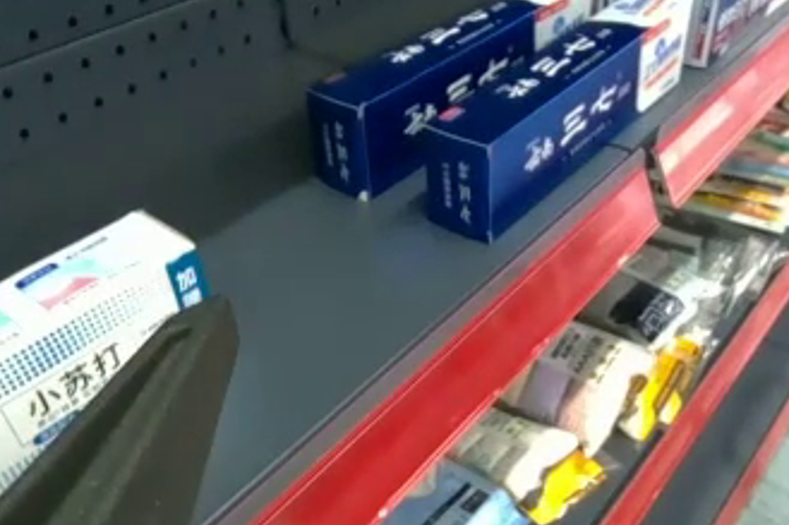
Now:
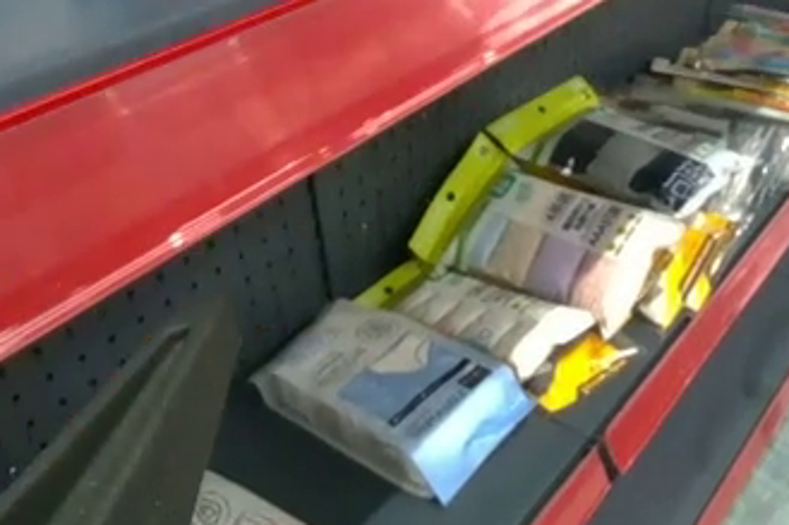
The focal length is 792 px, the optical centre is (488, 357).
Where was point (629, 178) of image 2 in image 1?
[609, 309]
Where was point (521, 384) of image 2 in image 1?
[515, 504]
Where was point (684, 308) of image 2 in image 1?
[658, 423]
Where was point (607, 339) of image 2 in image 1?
[590, 456]
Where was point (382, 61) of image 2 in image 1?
[414, 442]
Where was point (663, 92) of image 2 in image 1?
hidden
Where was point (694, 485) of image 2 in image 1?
out of view
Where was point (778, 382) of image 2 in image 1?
[753, 448]
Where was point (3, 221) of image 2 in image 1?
out of view
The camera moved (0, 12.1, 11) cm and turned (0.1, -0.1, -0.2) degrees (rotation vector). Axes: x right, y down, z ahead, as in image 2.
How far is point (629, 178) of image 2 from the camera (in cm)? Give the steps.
Match in image 1: (609, 309)
Lens distortion: small
Corrected for the turn = (609, 309) rotated by (-0.1, 0.1, 0.2) degrees = (611, 311)
Disparity in y = 311 - 178 = 133 px
Pixels from centre = 311 - 357 = -46 px
Depth = (focal length × move down - pixels from centre × move ahead) / disparity = (792 × 12.1 - (-46) × 11) / 133 = (9583.2 - (-506)) / 133 = 10089.2 / 133 = 75.9 cm
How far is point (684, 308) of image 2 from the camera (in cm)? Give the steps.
Match in image 1: (658, 423)
Lens distortion: small
Corrected for the turn = (658, 423) rotated by (-0.1, 0.1, 0.2) degrees = (659, 425)
Disparity in y = 425 - 308 = 117 px
Pixels from centre = 425 - 357 = 68 px
Depth = (focal length × move down - pixels from centre × move ahead) / disparity = (792 × 12.1 - 68 × 11) / 117 = (9583.2 - 748) / 117 = 8835.2 / 117 = 75.5 cm
